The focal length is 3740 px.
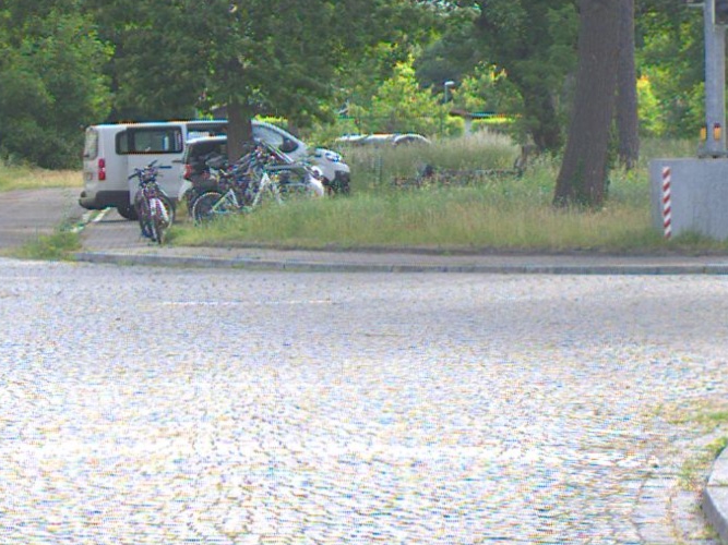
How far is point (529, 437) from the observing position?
61.2 feet

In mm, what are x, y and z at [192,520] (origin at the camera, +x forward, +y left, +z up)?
(14520, 666, -958)

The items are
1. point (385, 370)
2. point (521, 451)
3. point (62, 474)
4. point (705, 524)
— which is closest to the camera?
point (705, 524)

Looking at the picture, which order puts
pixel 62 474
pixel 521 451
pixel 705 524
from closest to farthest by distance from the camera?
pixel 705 524, pixel 62 474, pixel 521 451

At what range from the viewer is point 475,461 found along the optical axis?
17319mm

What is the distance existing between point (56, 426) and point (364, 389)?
2882mm

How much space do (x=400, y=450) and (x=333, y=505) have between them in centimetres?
251

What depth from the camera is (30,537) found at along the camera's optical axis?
548 inches

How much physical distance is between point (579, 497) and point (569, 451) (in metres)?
2.18

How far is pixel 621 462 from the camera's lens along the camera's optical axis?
17.7 meters

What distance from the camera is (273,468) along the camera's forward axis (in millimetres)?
16821

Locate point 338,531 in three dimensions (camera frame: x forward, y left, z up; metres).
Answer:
(14.29, 0.10, -0.98)

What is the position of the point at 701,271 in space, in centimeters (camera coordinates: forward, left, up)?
(3686, -331, 1)

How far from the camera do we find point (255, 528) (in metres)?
14.4

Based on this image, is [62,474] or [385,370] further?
[385,370]

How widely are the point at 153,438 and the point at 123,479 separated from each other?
2.09 meters

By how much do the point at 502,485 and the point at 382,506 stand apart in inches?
44.9

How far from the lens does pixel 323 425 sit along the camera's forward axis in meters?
18.8

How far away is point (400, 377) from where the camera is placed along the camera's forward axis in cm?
2268

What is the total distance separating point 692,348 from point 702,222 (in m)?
17.4

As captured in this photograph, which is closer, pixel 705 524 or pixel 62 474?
pixel 705 524

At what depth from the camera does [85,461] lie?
16981 millimetres

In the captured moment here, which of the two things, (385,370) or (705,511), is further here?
(385,370)
